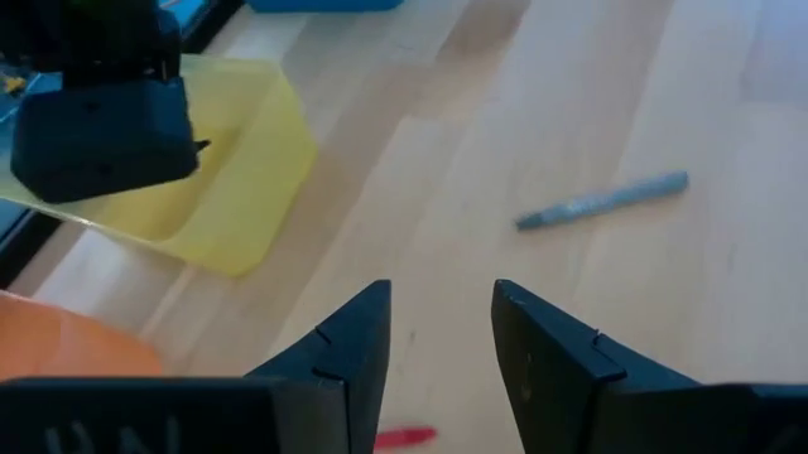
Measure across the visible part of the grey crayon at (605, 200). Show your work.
Physical size ≈ 9.1 cm
Edges: (517, 225), (688, 178)
Size in pixels = √((688 − 517)² + (225 − 178)²) = 177 px
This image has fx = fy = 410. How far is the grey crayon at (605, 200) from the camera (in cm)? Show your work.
Depth = focal length × physical size ÷ size in pixels = 410 × 9.1 ÷ 177 = 21.1 cm
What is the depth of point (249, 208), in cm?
23.8
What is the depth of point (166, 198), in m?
0.314
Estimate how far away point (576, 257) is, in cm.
21.2
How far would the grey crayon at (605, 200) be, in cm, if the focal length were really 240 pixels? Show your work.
Depth = focal length × physical size ÷ size in pixels = 240 × 9.1 ÷ 177 = 12.3 cm
